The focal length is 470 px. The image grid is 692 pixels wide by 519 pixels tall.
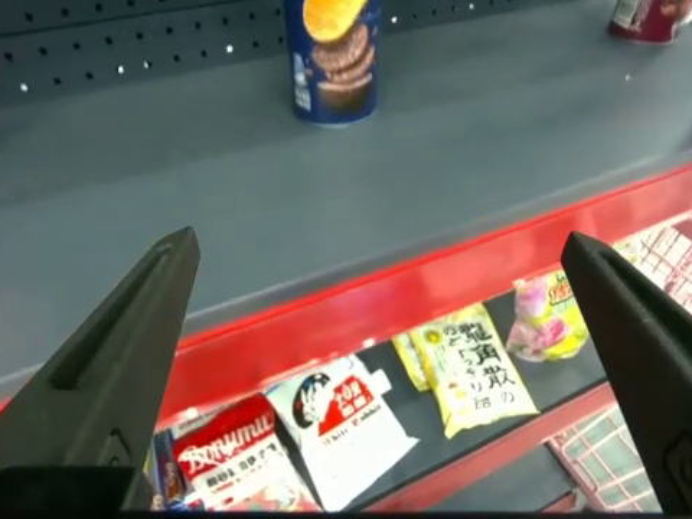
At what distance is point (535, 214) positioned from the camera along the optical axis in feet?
0.930

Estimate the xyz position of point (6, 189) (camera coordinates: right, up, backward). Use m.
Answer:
(-0.228, 0.047, -0.313)

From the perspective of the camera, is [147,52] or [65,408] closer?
[65,408]

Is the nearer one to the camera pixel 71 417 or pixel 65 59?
pixel 71 417

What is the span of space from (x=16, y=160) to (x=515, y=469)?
1002 millimetres

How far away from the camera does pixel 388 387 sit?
2.113ft

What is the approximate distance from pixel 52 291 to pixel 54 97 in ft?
0.816

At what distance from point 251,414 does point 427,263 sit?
41.5 cm

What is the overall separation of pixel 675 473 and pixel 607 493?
3.580ft

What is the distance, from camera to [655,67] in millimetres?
423

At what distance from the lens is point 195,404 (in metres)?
0.231

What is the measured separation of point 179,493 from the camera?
0.551 m

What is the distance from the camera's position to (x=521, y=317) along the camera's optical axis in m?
0.656

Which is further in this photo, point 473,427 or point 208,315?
point 473,427

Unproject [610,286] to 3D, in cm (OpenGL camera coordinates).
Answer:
(6.0, -0.6, -10.6)

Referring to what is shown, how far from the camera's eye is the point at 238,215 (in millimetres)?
286

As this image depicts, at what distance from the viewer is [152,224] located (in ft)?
0.927
